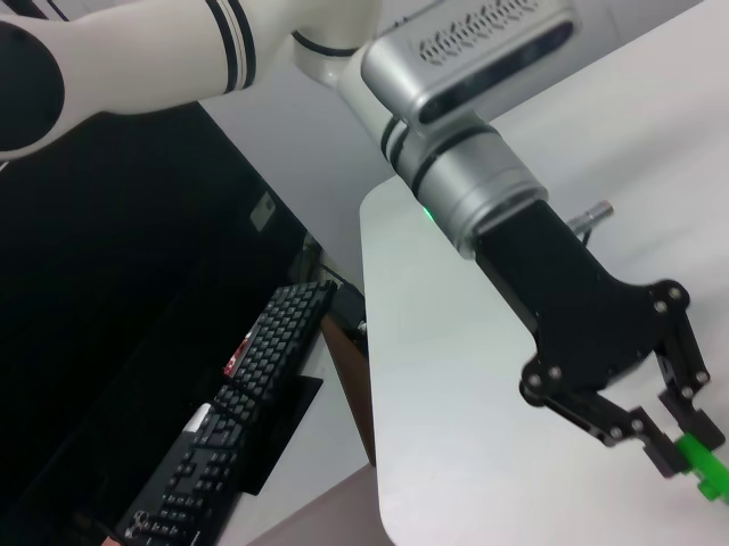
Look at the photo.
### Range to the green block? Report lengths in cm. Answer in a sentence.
The green block sits about 32.0 cm away.

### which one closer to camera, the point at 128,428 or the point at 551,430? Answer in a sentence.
The point at 551,430 sits closer.

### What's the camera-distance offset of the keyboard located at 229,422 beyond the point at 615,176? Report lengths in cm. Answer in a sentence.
My estimate is 36.1 cm.

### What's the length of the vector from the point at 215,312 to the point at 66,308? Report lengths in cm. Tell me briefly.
Just about 19.0 cm.

